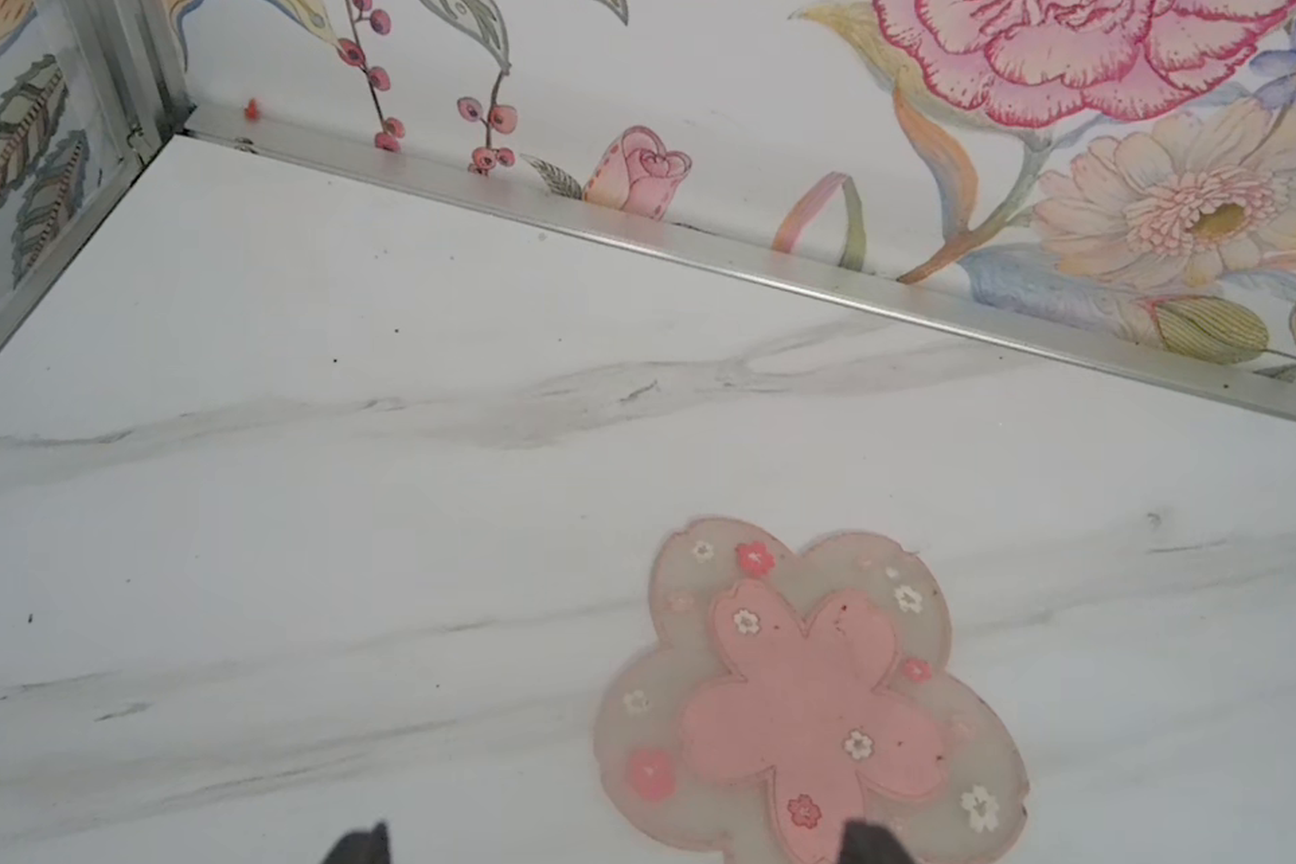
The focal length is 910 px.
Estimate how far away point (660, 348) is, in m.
0.425
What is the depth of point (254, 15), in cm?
46.8
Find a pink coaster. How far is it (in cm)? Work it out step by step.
Pixel: (787, 722)
Opposite edges: (648, 833), (947, 616)
Size in pixels = sqrt((947 - 648)^2 + (833 - 616)^2) = 369 px
Actual size: about 14.2 cm
Depth = focal length * actual size / size in pixels = 910 * 14.2 / 369 = 35.0 cm
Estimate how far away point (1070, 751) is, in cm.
33.5
